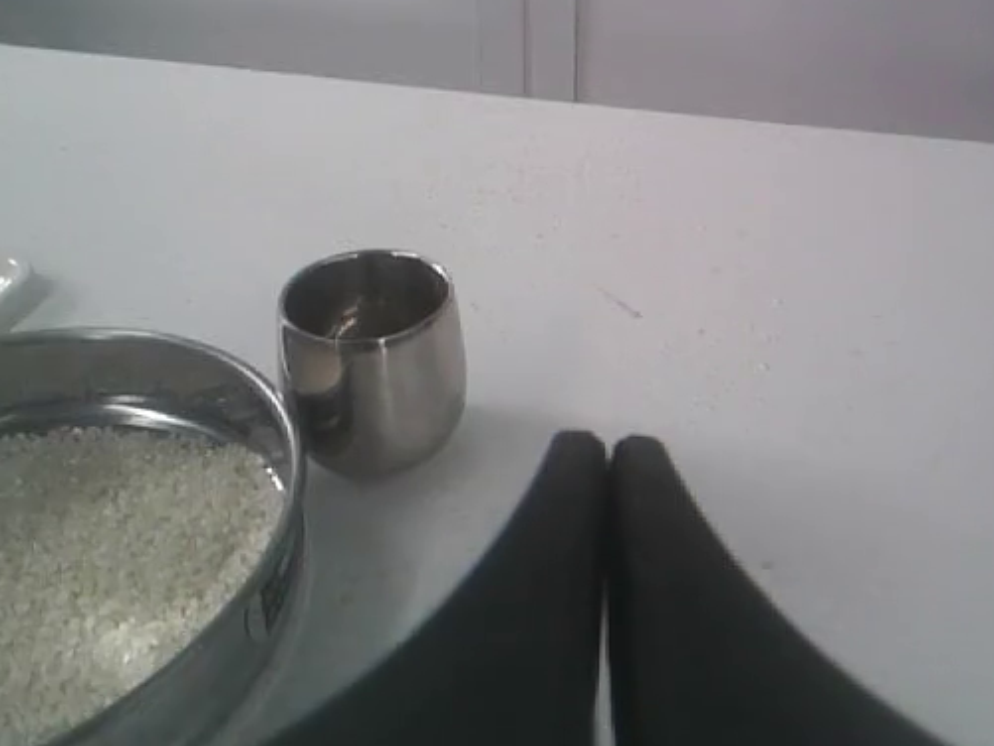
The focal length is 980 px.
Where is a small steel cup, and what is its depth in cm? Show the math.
Pixel: (373, 360)
Edges: (368, 250), (377, 476)
Apparent size = √((377 − 368)² + (476 − 250)²) = 226 px
Actual size ≈ 9.7 cm
Distance from the camera = focal length × actual size / apparent size = 980 × 9.7 / 226 = 42.1 cm
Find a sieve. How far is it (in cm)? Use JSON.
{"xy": [262, 572], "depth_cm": 31.1}
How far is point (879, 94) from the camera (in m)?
1.066
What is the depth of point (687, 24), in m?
1.091
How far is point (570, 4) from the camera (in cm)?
111.3
